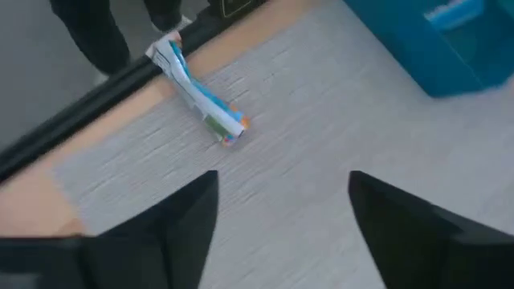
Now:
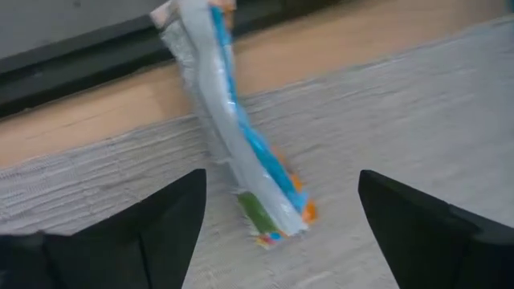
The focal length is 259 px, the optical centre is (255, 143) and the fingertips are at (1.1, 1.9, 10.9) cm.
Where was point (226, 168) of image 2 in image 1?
[195, 109]
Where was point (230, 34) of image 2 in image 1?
[181, 50]
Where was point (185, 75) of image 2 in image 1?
[167, 74]
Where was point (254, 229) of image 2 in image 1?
[219, 137]
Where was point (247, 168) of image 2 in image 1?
[203, 103]
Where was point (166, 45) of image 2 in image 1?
[156, 64]
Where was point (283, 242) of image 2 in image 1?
[236, 140]
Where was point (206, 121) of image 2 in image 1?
[181, 90]
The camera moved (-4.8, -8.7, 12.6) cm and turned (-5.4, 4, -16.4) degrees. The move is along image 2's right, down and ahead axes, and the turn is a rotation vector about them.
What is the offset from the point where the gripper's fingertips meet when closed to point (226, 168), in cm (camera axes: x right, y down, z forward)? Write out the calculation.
Same point in image 1: (195, 109)
Lens distortion: small
Corrected for the turn = (195, 109) rotated by (5.4, -4, 16.4) degrees = (191, 64)
Parallax in y = 64 − 168 = -104 px
Pixels from centre = 64 − 143 = -79 px
Depth = (focal length × move down − pixels from centre × move ahead) ÷ parallax = (259 × (-8.7) − (-79) × 12.6) ÷ (-104) = (-2253.3 − (-995.4)) ÷ (-104) = -1257.9 ÷ (-104) = 12.1 cm
Right of the camera = (x − centre x) × depth ÷ focal length = (226 − 255) × 12.1 ÷ 259 = -1.4 cm
Down from the camera = (y − centre y) × depth ÷ focal length = (168 − 143) × 12.1 ÷ 259 = 1.2 cm
Offset = (right, down, depth) − fingertips = (-1.4, 1.2, 12.1) − (1.1, 1.9, 10.9) = (-2.5, -0.7, 1.2) cm
Between the fingers? maybe
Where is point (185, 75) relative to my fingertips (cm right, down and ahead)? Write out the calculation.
Same point in image 1: (167, 74)
Lens distortion: small
Corrected for the turn = (167, 74) rotated by (5.4, -4, 16.4) degrees = (171, 19)
Parallax in y = 19 − 75 = -56 px
Pixels from centre = 19 − 143 = -124 px
Depth = (focal length × move down − pixels from centre × move ahead) ÷ parallax = (259 × (-8.7) − (-124) × 12.6) ÷ (-56) = (-2253.3 − (-1562.4)) ÷ (-56) = -690.9 ÷ (-56) = 12.3 cm
Right of the camera = (x − centre x) × depth ÷ focal length = (185 − 255) × 12.3 ÷ 259 = -3.3 cm
Down from the camera = (y − centre y) × depth ÷ focal length = (75 − 143) × 12.3 ÷ 259 = -3.2 cm
Offset = (right, down, depth) − fingertips = (-3.3, -3.2, 12.3) − (1.1, 1.9, 10.9) = (-4.4, -5.1, 1.4) cm
Between the fingers? no
